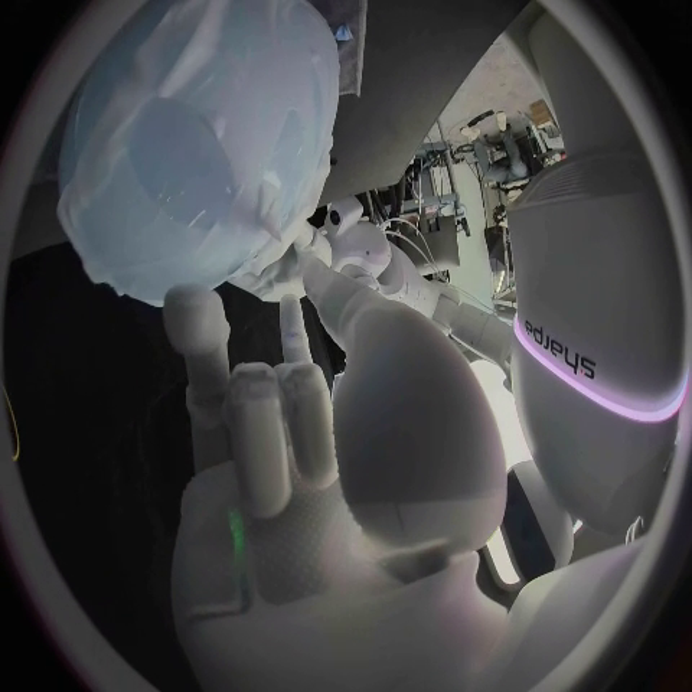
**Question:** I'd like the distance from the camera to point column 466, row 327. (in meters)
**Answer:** 0.410 m.

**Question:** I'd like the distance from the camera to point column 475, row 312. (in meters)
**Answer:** 0.401 m.

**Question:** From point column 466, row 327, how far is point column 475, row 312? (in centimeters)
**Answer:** 3.9 cm.

